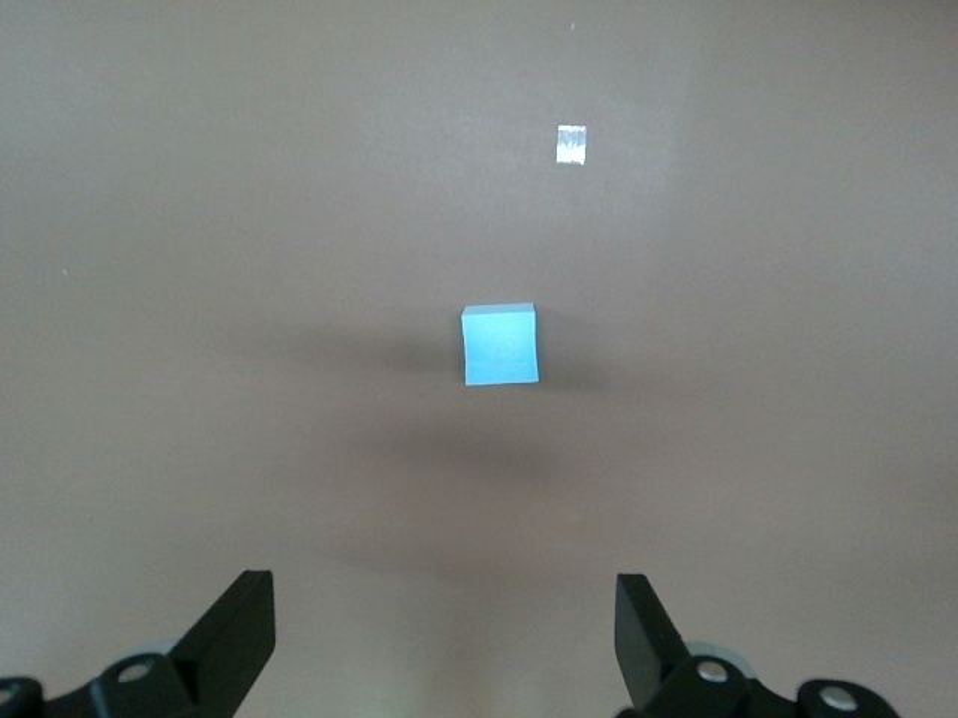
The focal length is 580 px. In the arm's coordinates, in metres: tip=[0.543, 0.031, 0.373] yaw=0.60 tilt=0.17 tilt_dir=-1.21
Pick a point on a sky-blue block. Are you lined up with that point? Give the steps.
Sky-blue block: at (497, 329)
Going straight down, the gripper lands at: (486, 341)
Error right in the picture ≈ 0.009 m
Error up in the picture ≈ 0.010 m
Picture right, in the arm's axes = (cos(yaw), sin(yaw)) = (cos(0.60), sin(0.60)) = (0.825, 0.565)
Picture up, in the arm's axes = (-sin(yaw), cos(yaw)) = (-0.565, 0.825)
Move = error right × picture right + error up × picture up = 0.009 × (0.825, 0.565) + 0.010 × (-0.565, 0.825) = (0.002, 0.013) m
New position = tip + move = (0.543, 0.031) + (0.002, 0.013) = (0.545, 0.044) m
Distance to move = √(0.002² + 0.013²) = 0.013 m
Lined up (within 0.02 m)? 0.013 < 0.02, so yes
